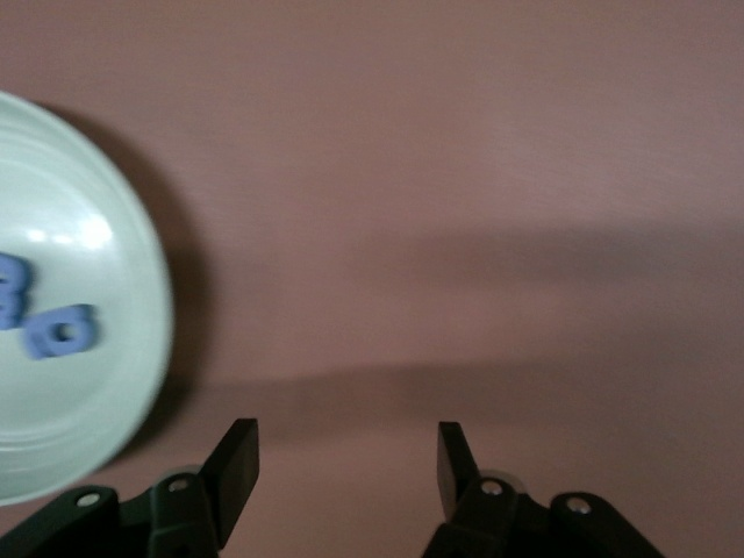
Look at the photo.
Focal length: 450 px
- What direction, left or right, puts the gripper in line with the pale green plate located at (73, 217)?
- Left, I think.
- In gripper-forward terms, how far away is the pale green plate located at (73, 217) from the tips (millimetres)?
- 67 mm from the fingertips.
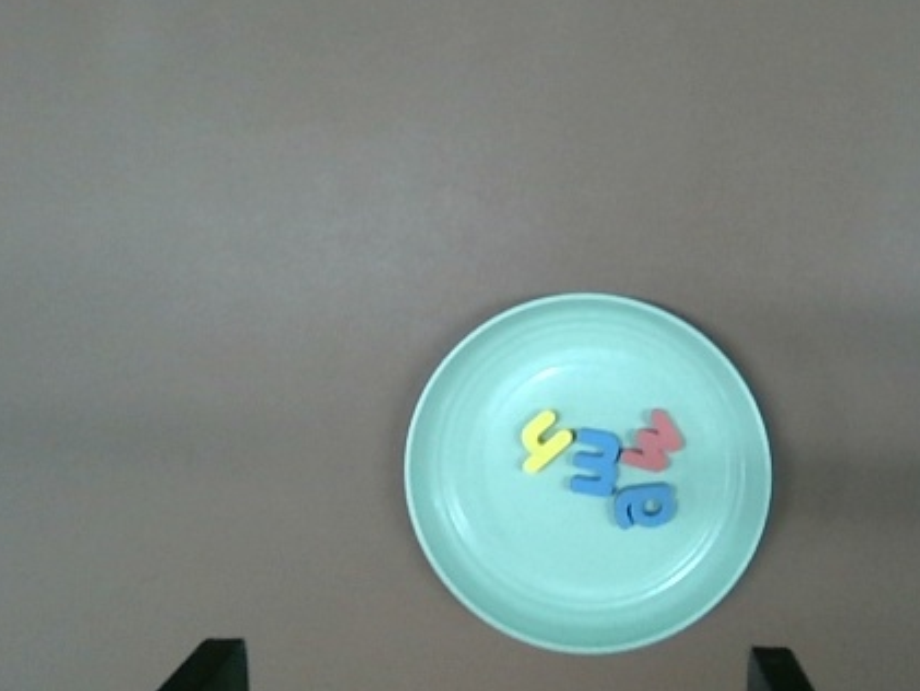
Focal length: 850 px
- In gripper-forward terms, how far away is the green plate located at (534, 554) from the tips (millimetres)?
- 323 mm from the fingertips.
